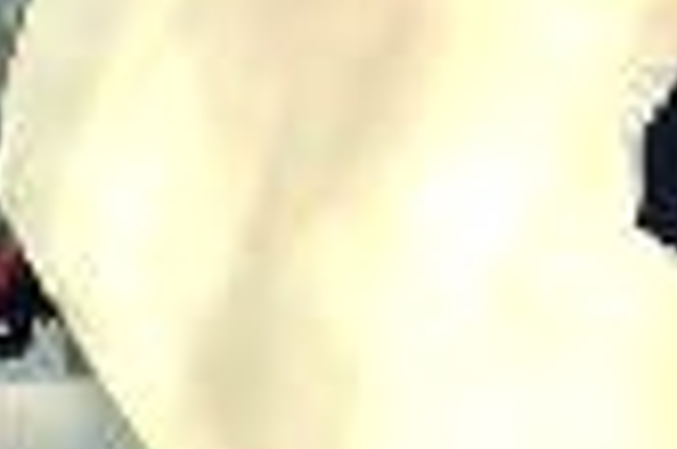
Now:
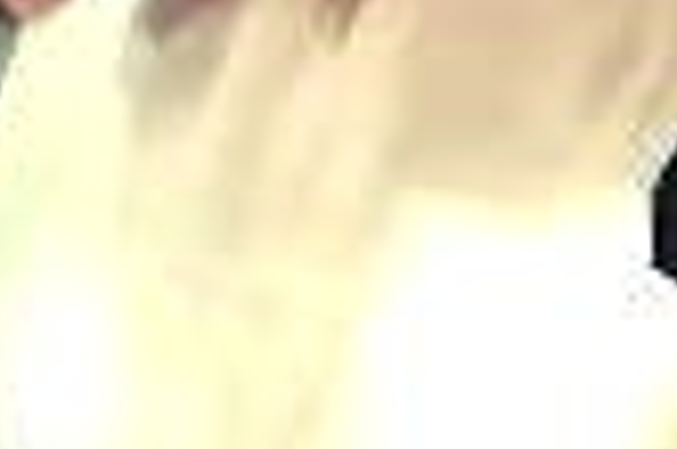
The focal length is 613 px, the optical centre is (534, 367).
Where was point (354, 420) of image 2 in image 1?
[440, 12]
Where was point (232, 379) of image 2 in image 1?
[318, 40]
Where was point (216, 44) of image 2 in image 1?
out of view
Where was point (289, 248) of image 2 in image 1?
out of view
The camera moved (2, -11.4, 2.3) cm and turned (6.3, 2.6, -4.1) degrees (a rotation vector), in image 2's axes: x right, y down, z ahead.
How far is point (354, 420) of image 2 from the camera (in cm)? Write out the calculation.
In image 1: (440, 12)
Lens distortion: too large to triangulate
Estimated depth ≈ 17.3 cm
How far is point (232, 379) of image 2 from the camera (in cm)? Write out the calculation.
In image 1: (318, 40)
Lens distortion: too large to triangulate
Estimated depth ≈ 20.2 cm
